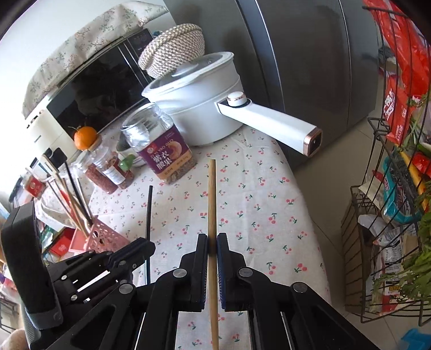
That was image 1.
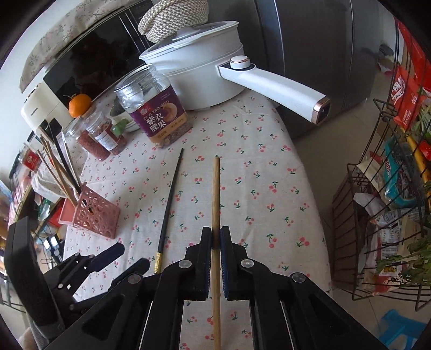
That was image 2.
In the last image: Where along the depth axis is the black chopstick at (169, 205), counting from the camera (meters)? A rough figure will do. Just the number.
0.26
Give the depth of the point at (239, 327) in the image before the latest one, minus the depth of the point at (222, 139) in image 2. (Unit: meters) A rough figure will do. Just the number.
-0.14
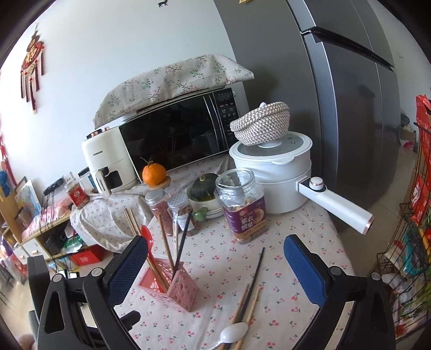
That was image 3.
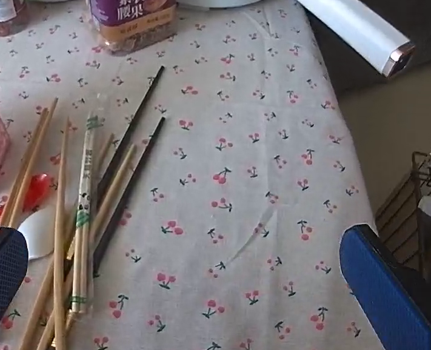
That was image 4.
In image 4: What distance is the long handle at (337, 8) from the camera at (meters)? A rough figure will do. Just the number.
0.32
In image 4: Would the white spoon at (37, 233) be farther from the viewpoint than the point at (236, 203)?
no
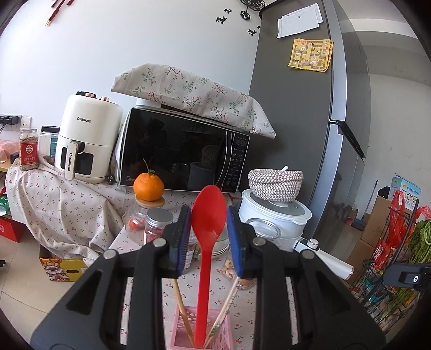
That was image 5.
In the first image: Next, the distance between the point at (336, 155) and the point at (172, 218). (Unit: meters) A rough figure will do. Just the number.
0.69
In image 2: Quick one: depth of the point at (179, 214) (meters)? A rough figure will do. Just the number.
0.25
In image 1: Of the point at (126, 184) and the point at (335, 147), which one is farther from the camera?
point at (335, 147)
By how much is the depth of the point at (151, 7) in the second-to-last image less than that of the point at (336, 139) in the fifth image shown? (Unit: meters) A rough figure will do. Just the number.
0.10
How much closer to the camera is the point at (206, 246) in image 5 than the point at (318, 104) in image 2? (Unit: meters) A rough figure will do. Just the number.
0.03
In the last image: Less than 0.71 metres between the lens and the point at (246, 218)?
yes
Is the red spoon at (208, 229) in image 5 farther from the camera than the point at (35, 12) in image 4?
no
